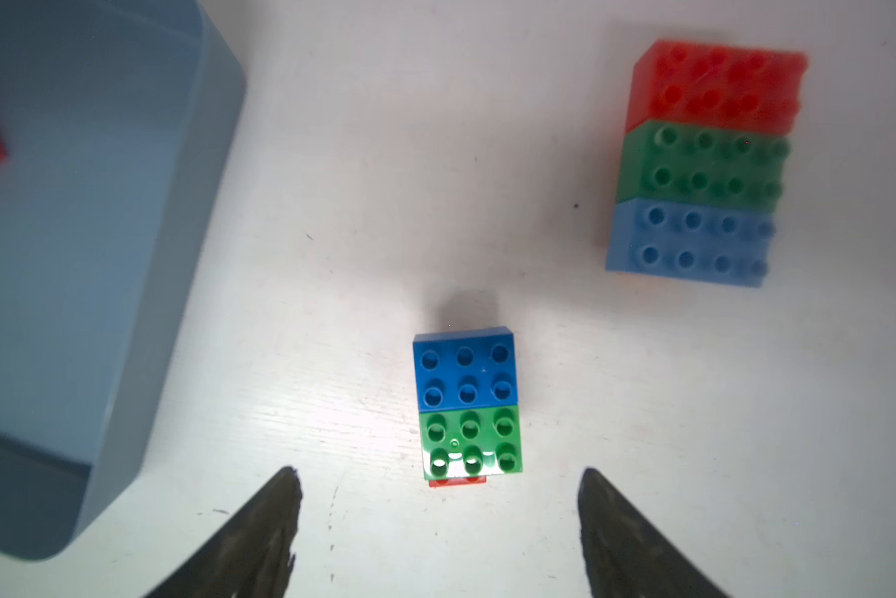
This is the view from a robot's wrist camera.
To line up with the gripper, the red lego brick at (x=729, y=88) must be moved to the left in this image.
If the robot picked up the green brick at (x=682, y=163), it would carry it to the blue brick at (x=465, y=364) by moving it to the left in the frame.
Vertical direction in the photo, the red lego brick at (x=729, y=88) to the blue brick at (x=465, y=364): down.
